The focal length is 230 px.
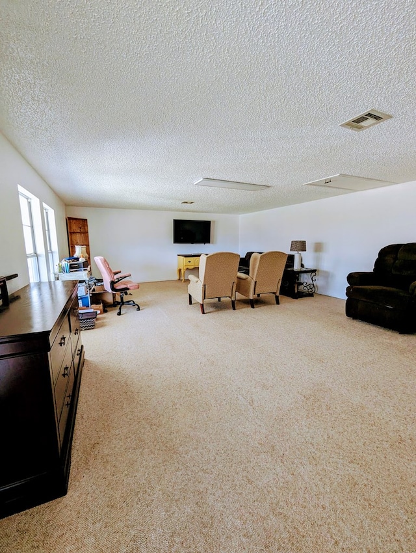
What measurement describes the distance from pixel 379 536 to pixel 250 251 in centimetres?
679

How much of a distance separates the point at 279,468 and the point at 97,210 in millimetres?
6593

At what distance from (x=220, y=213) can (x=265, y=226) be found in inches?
60.4

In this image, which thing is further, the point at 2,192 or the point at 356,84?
the point at 2,192

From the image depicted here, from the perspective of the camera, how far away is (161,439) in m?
1.51

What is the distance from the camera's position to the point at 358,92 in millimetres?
1467

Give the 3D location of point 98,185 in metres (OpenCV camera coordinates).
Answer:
(-1.79, -1.50, 3.81)

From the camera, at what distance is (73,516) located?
1.08 m

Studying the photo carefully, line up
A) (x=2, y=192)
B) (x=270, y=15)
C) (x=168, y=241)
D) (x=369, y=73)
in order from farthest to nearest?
1. (x=168, y=241)
2. (x=2, y=192)
3. (x=369, y=73)
4. (x=270, y=15)

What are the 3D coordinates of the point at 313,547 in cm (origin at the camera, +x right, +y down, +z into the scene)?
(44, 113, 97)

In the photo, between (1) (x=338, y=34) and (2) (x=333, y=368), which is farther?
(2) (x=333, y=368)

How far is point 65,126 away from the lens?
1911mm

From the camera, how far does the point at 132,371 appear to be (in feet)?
7.52

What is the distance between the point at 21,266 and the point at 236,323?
8.98 feet

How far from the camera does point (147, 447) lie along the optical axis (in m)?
1.45

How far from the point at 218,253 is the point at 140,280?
388 centimetres

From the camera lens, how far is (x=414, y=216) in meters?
3.83

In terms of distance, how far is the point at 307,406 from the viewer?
5.95 feet

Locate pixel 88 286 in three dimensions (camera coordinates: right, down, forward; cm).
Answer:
(-207, 17, 403)

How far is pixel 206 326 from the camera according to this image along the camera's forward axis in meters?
3.48

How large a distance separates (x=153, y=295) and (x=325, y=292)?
3999mm

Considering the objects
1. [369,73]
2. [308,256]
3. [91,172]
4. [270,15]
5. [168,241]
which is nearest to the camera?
[270,15]

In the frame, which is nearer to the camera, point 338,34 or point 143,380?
point 338,34
